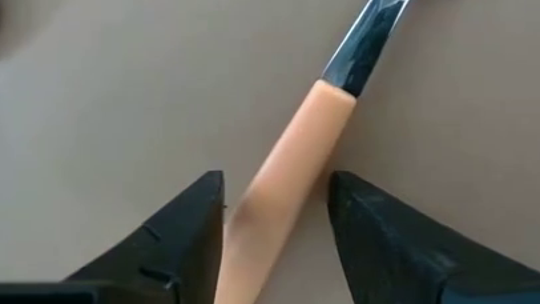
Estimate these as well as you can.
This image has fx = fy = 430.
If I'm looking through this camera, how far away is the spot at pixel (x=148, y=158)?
129 mm
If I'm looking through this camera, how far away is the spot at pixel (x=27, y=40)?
134 mm
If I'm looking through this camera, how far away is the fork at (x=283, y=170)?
105 mm
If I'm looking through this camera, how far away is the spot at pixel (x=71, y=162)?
140 mm
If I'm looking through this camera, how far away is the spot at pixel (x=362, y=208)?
88 mm
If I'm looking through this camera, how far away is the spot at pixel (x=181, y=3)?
114 mm
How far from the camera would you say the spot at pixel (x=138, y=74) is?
123 mm
